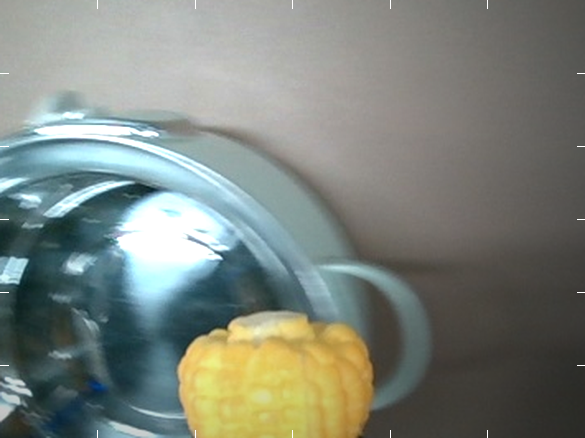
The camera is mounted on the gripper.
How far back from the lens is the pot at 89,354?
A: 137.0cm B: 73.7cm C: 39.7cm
C
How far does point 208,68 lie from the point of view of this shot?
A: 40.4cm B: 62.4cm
A
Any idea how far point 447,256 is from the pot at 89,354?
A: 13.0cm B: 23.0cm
B
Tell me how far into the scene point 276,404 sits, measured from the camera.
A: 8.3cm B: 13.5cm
B
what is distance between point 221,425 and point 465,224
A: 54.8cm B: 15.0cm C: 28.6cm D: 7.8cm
C
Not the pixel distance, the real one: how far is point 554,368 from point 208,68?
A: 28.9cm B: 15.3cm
A
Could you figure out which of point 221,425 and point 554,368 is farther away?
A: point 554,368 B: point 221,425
A
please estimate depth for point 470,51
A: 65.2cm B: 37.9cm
B
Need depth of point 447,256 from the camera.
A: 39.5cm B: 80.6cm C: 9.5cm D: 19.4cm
A
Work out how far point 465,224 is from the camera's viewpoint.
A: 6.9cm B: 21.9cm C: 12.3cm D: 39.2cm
D
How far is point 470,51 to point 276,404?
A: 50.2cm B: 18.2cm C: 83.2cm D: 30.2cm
D
